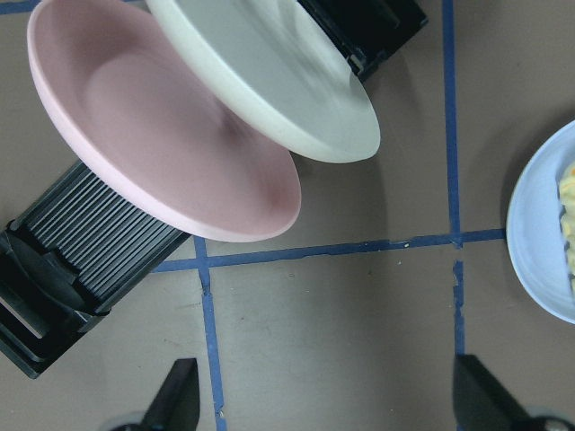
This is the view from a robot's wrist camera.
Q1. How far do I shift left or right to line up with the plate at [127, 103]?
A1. 0.113 meters to the left

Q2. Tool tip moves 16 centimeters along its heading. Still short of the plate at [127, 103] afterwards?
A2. nope

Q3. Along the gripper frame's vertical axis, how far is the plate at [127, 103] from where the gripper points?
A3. 0.117 meters up

